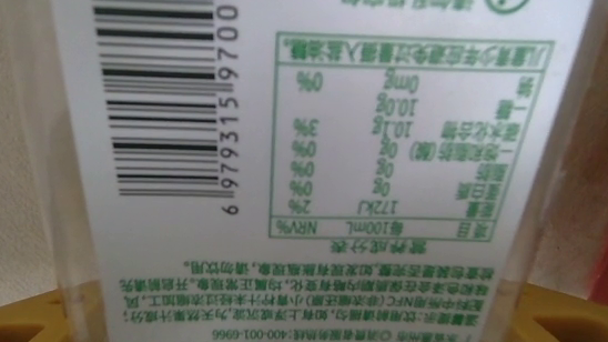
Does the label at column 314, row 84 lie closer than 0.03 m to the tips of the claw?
Nope.
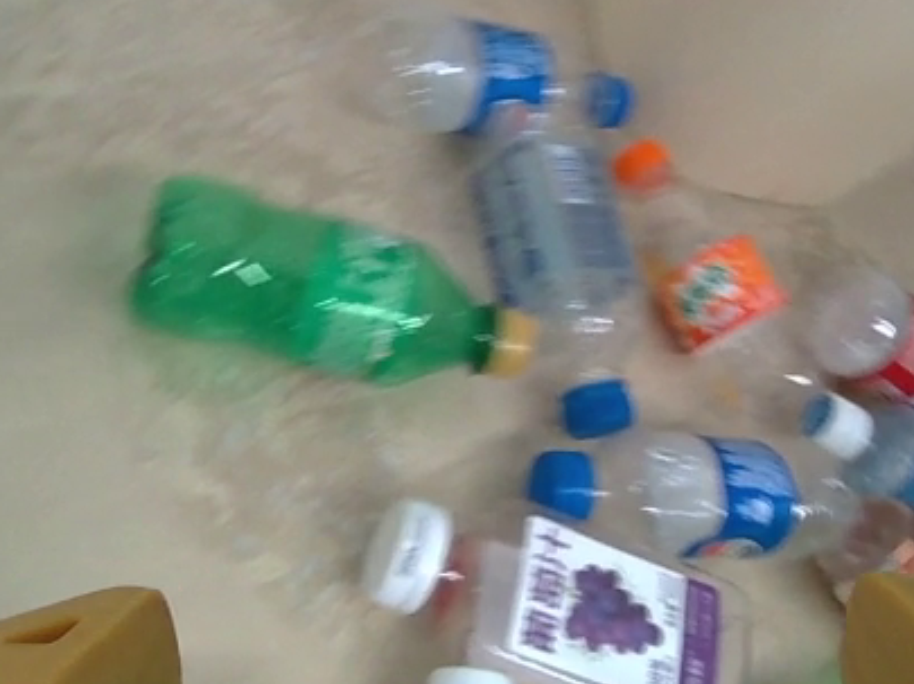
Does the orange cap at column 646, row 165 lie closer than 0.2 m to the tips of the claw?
Nope.
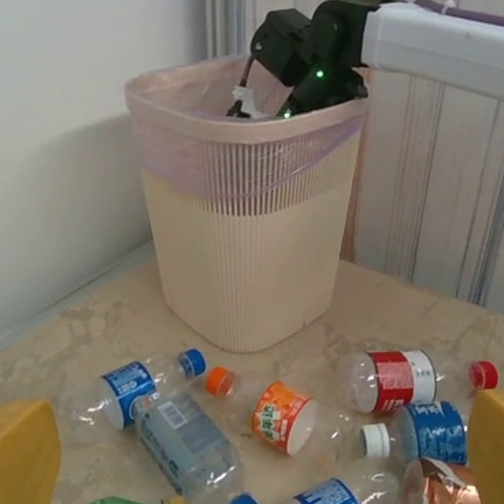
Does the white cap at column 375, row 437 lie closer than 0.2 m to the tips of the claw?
Nope.
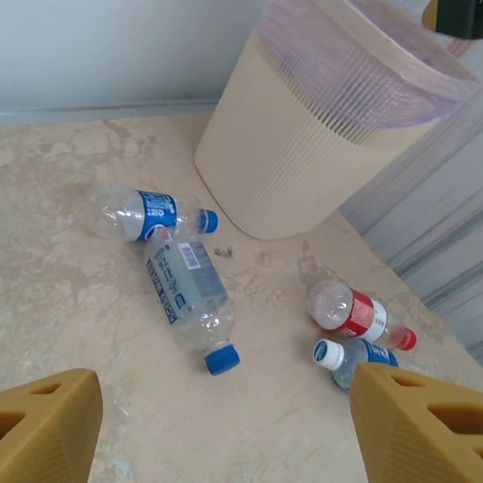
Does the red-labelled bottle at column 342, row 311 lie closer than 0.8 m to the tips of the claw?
Yep.
